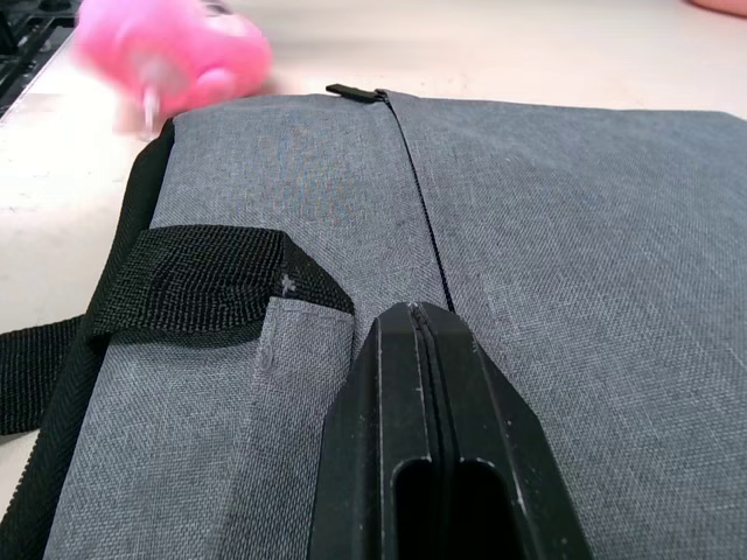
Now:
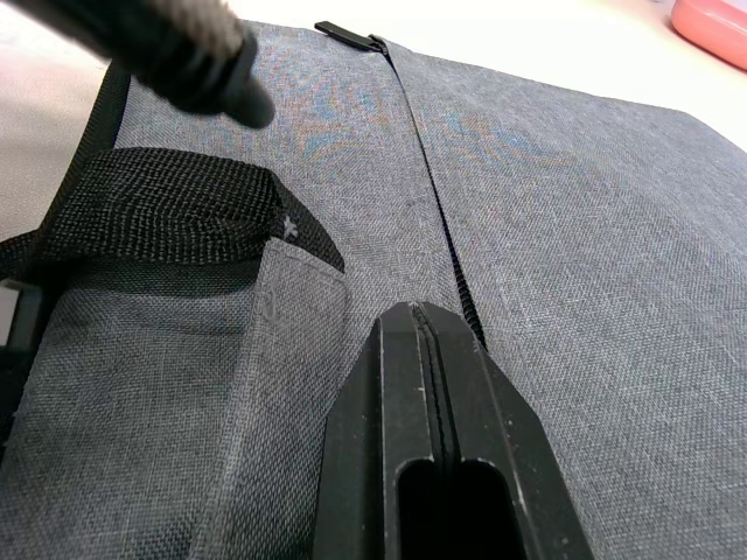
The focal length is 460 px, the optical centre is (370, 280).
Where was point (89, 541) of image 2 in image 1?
out of view
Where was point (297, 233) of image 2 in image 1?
moved
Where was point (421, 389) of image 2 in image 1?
on the gripper
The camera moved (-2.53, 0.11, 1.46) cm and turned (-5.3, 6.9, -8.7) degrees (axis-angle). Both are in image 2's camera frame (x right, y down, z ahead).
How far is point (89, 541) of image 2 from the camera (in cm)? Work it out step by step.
In image 1: out of view, so can't triangulate
Depth by eye ≈ 6.5 cm
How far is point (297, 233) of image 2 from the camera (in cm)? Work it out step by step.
In image 1: it moved, so can't triangulate
Depth by eye ≈ 10.4 cm
